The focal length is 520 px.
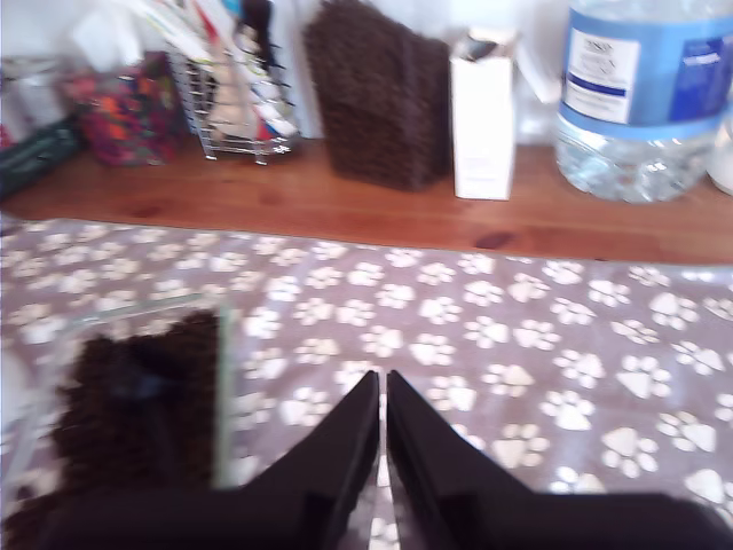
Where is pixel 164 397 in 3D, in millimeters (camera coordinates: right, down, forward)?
(-132, 75, 328)

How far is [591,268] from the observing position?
44.5 centimetres

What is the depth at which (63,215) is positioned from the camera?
2.066 ft

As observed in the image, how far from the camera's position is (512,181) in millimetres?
584

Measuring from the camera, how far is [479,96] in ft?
1.618

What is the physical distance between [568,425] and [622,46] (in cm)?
31.6

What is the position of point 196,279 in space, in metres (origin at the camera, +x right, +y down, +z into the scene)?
(-0.170, 0.001, 0.495)

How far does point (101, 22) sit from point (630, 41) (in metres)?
0.626

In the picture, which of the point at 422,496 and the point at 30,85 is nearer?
the point at 422,496

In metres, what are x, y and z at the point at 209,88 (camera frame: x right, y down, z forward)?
(-0.208, -0.237, 0.655)

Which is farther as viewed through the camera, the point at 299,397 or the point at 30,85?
the point at 30,85

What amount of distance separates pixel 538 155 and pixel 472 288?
0.266 meters

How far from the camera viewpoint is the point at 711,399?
0.333 m

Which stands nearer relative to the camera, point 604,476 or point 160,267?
point 604,476

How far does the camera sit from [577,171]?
54.6 cm

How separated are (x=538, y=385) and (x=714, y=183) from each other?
33.9 centimetres

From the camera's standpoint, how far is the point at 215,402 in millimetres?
324

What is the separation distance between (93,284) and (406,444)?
49.5cm

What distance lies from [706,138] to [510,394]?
32.1cm

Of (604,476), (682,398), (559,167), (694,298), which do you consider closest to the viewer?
(604,476)

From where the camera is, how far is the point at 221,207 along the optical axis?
60.8cm

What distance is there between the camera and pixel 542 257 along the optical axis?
1.534 ft

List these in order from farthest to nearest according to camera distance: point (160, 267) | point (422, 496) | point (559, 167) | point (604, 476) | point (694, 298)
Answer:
point (559, 167)
point (160, 267)
point (694, 298)
point (604, 476)
point (422, 496)
